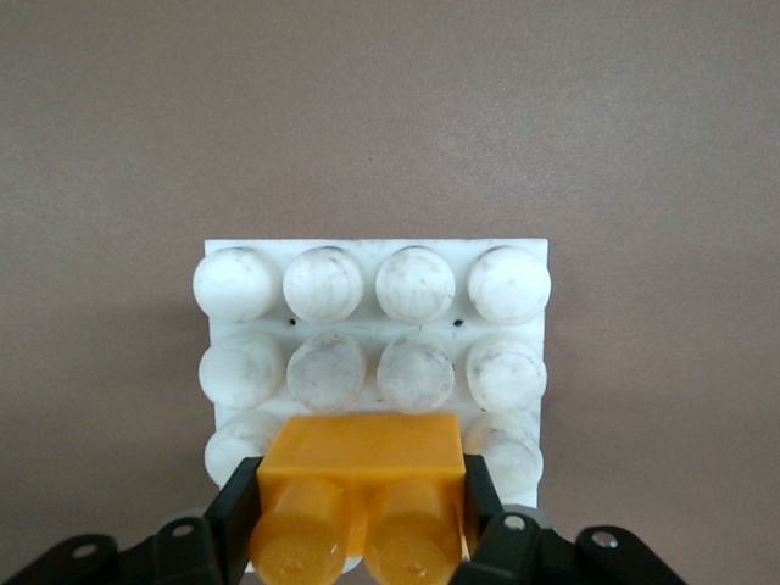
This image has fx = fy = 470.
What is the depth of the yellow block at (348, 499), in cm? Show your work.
True size ≈ 5.8 cm
Endpoints: (261, 499), (462, 499)
Size in the image = 462 - 261 = 201 px
Depth = focal length × true size / size in the image = 470 × 5.8 / 201 = 13.6 cm
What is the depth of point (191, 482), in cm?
19.8
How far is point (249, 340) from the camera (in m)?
0.17
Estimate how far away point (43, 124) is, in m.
0.18
